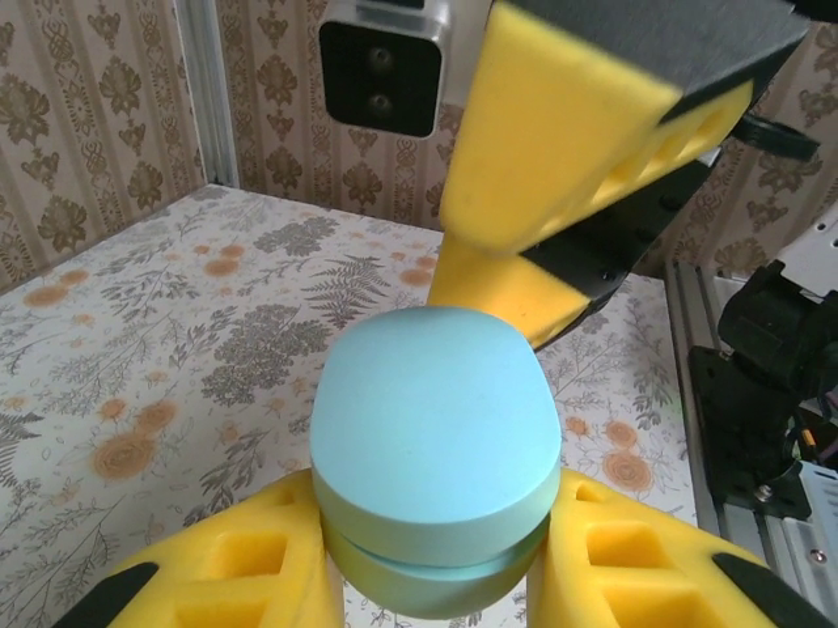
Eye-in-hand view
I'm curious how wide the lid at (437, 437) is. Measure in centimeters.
I'd say 3.7 cm.

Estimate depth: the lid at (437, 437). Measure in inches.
2.8 in.

